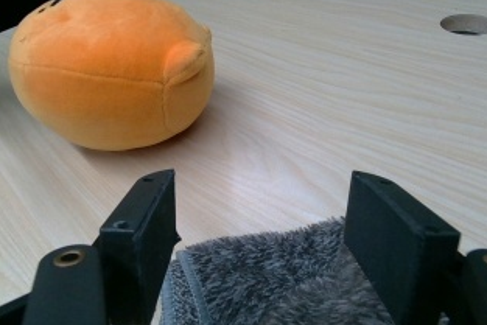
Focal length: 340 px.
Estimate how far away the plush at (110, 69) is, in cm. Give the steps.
Real size ~ 13.1 cm
Edges: (10, 69), (213, 69)
Size in pixels = 213 - 10 = 203 px
Distance from the camera = focal length * real size / size in pixels = 340 * 13.1 / 203 = 21.9 cm
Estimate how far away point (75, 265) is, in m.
0.063
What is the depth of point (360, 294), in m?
0.107
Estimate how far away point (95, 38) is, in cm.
19.9
